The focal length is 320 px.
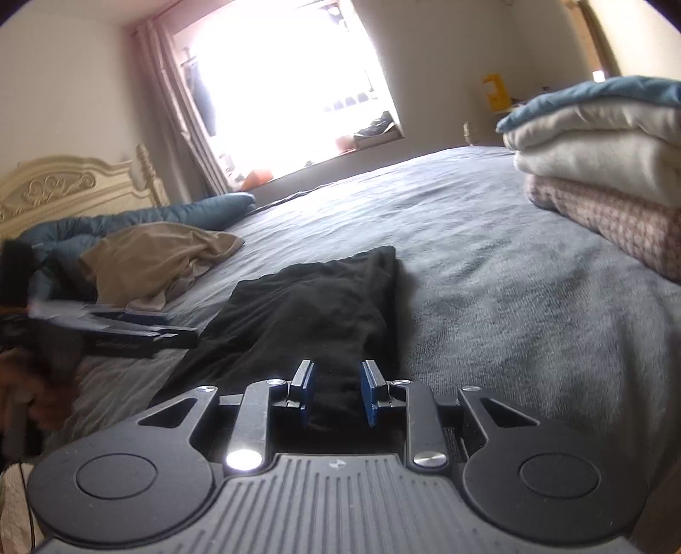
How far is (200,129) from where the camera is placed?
2098mm

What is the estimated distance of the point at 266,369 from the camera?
0.244m

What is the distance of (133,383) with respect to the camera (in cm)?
33.1

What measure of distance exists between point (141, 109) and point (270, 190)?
4.355 ft

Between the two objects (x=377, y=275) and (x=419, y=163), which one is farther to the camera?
(x=419, y=163)

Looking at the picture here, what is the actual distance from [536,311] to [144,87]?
9.787 ft

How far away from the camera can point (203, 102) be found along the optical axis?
2153 mm

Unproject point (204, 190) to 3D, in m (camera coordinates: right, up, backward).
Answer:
(-1.036, 0.802, -2.220)

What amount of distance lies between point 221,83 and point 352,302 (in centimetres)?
300.4

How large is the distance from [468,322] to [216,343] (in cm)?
24.8

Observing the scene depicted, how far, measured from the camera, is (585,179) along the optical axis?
0.230m

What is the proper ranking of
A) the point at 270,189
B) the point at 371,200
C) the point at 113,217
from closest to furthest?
the point at 371,200 → the point at 113,217 → the point at 270,189

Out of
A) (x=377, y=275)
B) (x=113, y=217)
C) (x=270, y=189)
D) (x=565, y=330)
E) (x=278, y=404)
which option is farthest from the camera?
(x=270, y=189)

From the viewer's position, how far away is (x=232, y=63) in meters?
2.247

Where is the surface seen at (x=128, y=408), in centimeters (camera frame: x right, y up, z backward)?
(-23.4, -12.6, -28.3)

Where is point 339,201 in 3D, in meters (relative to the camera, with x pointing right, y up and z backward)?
(0.001, 0.284, -0.952)

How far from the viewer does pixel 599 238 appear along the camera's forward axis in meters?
0.240

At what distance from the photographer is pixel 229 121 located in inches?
96.78

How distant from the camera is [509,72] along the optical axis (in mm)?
1630

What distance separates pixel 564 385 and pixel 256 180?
2631 millimetres

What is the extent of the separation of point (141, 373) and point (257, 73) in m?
2.929

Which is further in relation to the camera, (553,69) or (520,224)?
(553,69)

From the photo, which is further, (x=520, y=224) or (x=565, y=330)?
(x=520, y=224)
